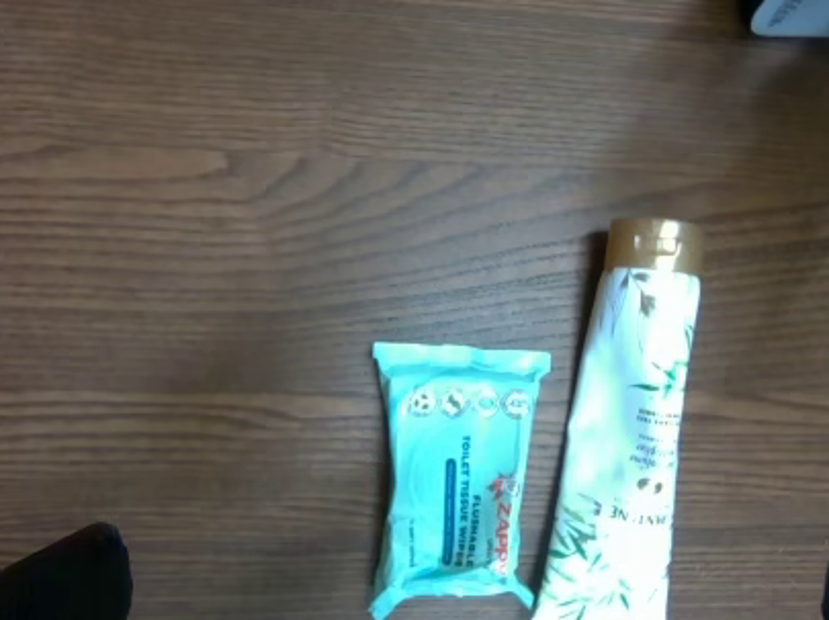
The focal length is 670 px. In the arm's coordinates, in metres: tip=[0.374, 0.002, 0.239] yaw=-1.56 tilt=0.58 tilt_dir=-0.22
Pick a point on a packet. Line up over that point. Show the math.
Packet: at (459, 389)
Going straight down, the gripper lands at: (391, 449)
Offset right in the picture ≈ 0.032 m
Offset up in the picture ≈ 0.028 m
Picture right, in the arm's axes = (cos(yaw), sin(yaw)) = (cos(-1.56), sin(-1.56)) = (0.011, -1.000)
Picture up, in the arm's axes = (-sin(yaw), cos(yaw)) = (1.000, 0.011)
Move = offset right × picture right + offset up × picture up = 0.032 × (0.011, -1.000) + 0.028 × (1.000, 0.011) = (0.028, -0.032) m
Target = tip + move = (0.374, 0.002) + (0.028, -0.032) = (0.402, -0.030) m
Distance to move = √(0.028² + (-0.032)²) = 0.043 m
Lined up before the move (within 0.02 m)? 0.043 ≥ 0.02, so no
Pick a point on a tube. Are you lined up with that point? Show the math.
Tube: at (611, 543)
Going straight down, the gripper lands at: (391, 449)
Offset right in the picture ≈ 0.105 m
Offset up in the picture ≈ -0.044 m
Picture right, in the arm's axes = (cos(yaw), sin(yaw)) = (cos(-1.56), sin(-1.56)) = (0.011, -1.000)
Picture up, in the arm's axes = (-sin(yaw), cos(yaw)) = (1.000, 0.011)
Move = offset right × picture right + offset up × picture up = 0.105 × (0.011, -1.000) + (-0.044) × (1.000, 0.011) = (-0.043, -0.105) m
Target = tip + move = (0.374, 0.002) + (-0.043, -0.105) = (0.331, -0.103) m
Distance to move = √((-0.043)² + (-0.105)²) = 0.113 m
Lined up (within 0.02 m)? 0.113 ≥ 0.02, so no
